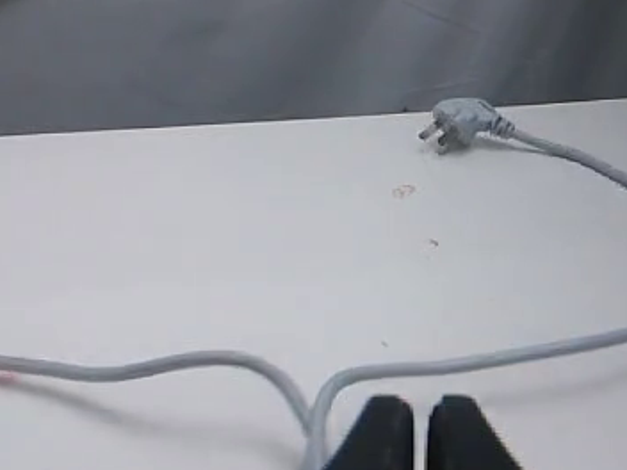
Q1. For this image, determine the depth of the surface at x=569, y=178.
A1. ~56.8 cm.

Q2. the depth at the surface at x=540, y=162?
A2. ~59.1 cm.

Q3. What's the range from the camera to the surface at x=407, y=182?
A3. ~58.2 cm.

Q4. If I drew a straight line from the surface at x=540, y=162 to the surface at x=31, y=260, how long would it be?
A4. ~33.0 cm.

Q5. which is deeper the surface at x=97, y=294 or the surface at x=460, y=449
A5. The surface at x=97, y=294.

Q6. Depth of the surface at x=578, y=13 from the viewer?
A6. ~97.0 cm.

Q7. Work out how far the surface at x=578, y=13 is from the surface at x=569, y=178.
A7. ~47.2 cm.

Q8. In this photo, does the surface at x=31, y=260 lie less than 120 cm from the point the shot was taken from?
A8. Yes.

